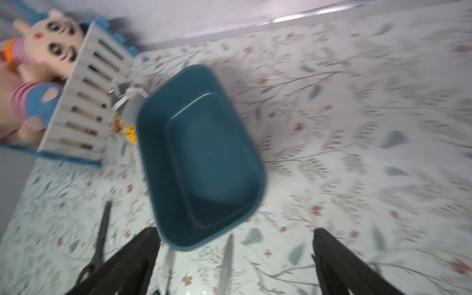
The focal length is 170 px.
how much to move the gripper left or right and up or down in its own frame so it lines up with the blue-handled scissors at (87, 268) 11.5 inches left and 10.4 inches down.
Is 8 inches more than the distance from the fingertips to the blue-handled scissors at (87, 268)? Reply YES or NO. NO.
